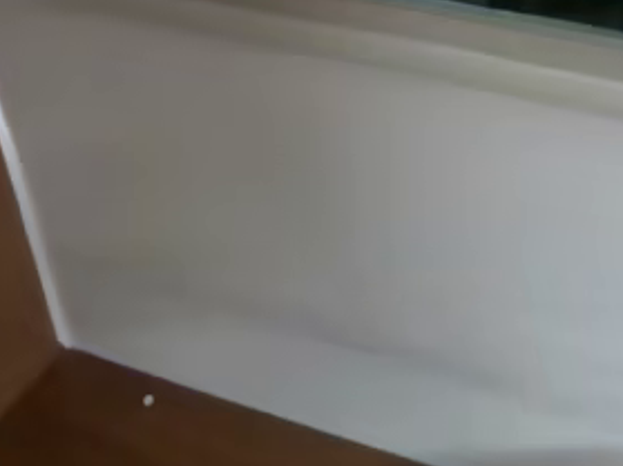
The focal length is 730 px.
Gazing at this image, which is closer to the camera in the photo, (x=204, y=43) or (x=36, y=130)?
(x=204, y=43)

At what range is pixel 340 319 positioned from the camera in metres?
0.574

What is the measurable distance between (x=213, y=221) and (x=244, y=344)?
0.419ft

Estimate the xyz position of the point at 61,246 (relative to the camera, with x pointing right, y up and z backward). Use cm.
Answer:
(-21.8, -1.2, -66.0)

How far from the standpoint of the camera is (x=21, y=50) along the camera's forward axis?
54.6cm

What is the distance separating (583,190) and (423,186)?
10.2 cm

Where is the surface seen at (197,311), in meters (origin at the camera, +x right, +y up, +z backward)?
(-0.096, -0.068, -0.637)

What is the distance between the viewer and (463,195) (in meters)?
0.462

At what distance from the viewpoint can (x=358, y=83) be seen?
449 millimetres

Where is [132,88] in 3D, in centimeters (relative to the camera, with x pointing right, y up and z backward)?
(-12.4, 10.2, -52.4)

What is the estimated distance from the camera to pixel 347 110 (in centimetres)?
46.3

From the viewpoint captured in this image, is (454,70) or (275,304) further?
(275,304)

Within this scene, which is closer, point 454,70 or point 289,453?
point 454,70

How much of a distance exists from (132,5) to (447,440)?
1.361 feet

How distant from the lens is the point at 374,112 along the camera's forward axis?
0.456 meters

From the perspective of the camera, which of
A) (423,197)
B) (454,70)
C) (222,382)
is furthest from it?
(222,382)

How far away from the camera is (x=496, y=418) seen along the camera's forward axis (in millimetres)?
566

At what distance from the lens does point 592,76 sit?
391 millimetres

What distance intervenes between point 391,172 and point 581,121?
0.127 m

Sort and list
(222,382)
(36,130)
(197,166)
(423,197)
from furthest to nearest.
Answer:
(222,382), (36,130), (197,166), (423,197)

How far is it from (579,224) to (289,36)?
215 millimetres

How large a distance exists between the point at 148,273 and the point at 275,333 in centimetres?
12.2

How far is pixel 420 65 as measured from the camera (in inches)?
16.82
